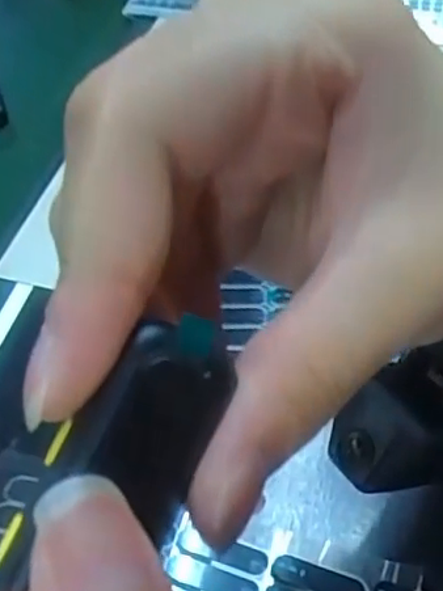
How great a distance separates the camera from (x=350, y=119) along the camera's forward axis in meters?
0.111

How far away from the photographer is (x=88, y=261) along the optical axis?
0.306ft

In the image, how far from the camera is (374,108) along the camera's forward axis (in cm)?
11.1

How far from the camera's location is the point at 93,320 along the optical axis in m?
0.093

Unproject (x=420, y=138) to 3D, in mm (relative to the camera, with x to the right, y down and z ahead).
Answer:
(30, -23, 116)

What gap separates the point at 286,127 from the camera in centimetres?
10.8

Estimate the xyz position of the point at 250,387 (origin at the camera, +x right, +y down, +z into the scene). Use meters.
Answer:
(0.004, 0.013, 0.102)

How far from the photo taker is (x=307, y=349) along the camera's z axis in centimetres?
10.4

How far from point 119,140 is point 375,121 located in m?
0.039

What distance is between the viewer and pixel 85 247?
9.3cm

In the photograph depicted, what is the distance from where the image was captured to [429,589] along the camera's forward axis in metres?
0.279

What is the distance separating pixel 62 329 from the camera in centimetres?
9.3

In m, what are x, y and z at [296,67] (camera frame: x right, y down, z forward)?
(0.010, -0.029, 0.103)
